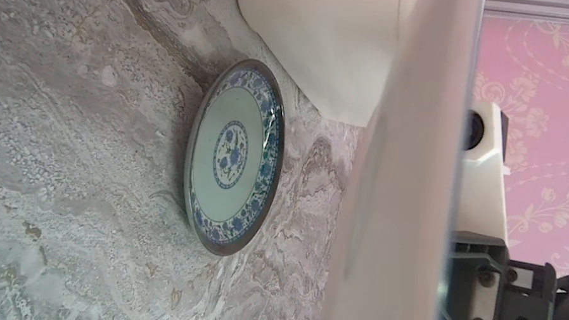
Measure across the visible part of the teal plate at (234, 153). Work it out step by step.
Actual size ≈ 14.8 cm
Opposite edges: (224, 254), (244, 61)
Size in the image = √((244 − 224)² + (254 − 61)²) = 194 px
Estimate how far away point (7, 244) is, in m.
0.193
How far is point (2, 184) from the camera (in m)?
0.187
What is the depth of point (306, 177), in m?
0.559
